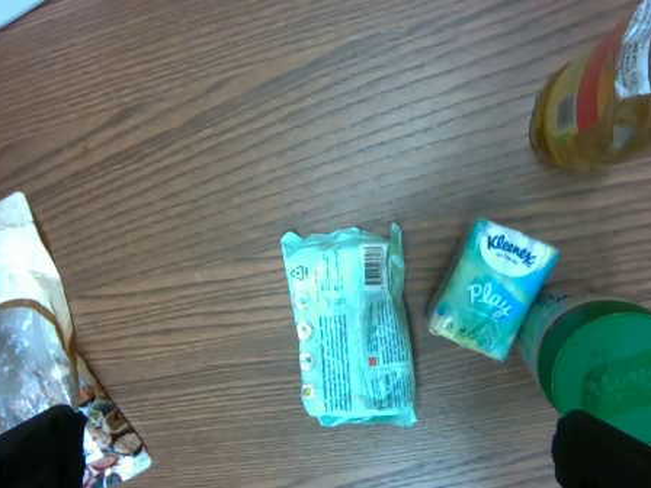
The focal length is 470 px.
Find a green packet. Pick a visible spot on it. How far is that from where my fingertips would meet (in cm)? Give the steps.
Where the fingertips would meet: pixel (328, 432), depth ≈ 9.5 cm
Green packet: pixel (345, 263), depth ≈ 29.2 cm
Ahead = object depth - fingertip depth = 29.2 - 9.5 = 19.7 cm
Right of the fingertips ≈ 1.0 cm
Down from the fingertips ≈ -3.2 cm
Distance = √(ahead² + right² + down²) = √(19.7² + 1.0² + (-3.2)²) = 20.0 cm
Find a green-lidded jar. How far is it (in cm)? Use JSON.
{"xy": [613, 362], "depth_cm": 21.3}
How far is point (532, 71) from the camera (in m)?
0.28
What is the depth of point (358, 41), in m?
0.29
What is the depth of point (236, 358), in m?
0.34
